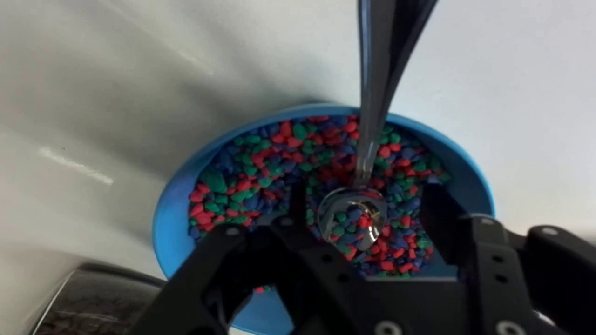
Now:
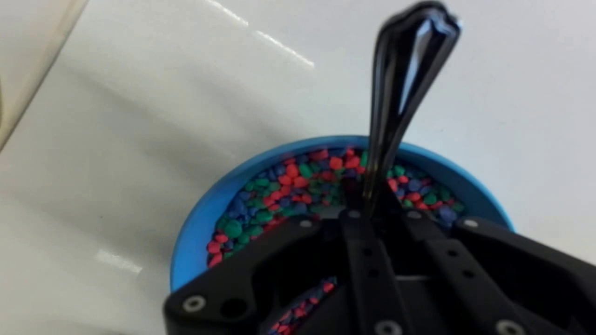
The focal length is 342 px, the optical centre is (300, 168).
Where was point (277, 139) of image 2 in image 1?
[266, 83]
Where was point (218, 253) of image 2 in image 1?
[199, 202]
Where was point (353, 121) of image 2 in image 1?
[351, 72]
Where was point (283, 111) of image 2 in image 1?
[276, 53]
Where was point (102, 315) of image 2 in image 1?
[69, 241]
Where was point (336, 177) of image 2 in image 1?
[331, 140]
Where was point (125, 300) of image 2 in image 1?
[93, 229]
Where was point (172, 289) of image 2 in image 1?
[154, 240]
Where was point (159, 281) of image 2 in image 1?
[131, 213]
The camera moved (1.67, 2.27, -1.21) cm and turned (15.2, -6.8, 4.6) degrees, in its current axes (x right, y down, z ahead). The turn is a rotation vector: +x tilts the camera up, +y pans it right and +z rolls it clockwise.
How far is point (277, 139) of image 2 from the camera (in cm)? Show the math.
In image 1: (266, 83)
Lens distortion: small
Corrected for the turn = (266, 83) rotated by (-15.2, 6.8, -4.6) degrees = (304, 177)
Shift in y = 177 − 139 = 38 px
Pixels from centre = 177 − 168 = 9 px
Depth = (focal length × move down − pixels from centre × move ahead) / shift = (342 × 2.27 − 9 × (-1.21)) / 38 = (776.34 − (-10.89)) / 38 = 787.23 / 38 = 20.7 cm
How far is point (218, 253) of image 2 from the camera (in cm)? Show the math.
In image 1: (199, 202)
Lens distortion: small
Corrected for the turn = (199, 202) rotated by (-15.2, 6.8, -4.6) degrees = (244, 303)
Shift in y = 303 − 253 = 50 px
Pixels from centre = 303 − 168 = 135 px
Depth = (focal length × move down − pixels from centre × move ahead) / shift = (342 × 2.27 − 135 × (-1.21)) / 50 = (776.34 − (-163.35)) / 50 = 939.69 / 50 = 18.8 cm
